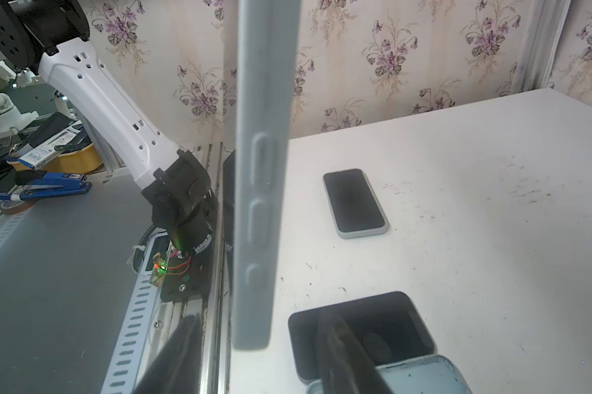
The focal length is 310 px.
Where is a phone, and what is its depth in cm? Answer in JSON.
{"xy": [358, 215], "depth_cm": 48.0}
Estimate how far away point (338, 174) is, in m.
0.569
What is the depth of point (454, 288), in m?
0.365
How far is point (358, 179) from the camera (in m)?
0.546
